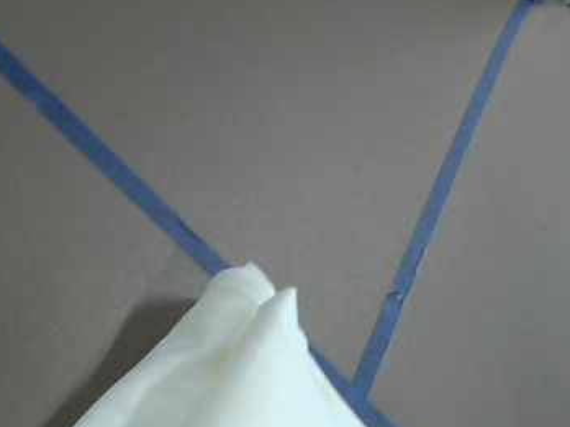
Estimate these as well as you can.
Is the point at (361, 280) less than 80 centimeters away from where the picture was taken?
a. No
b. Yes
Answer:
b
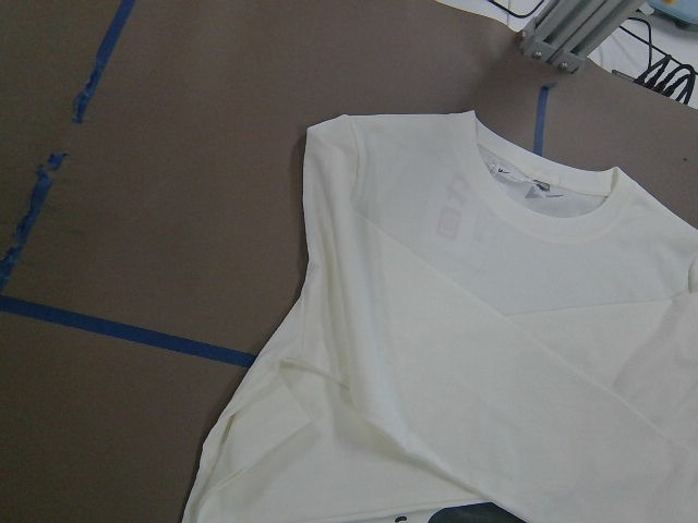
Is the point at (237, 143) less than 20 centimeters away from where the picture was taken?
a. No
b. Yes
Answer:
a
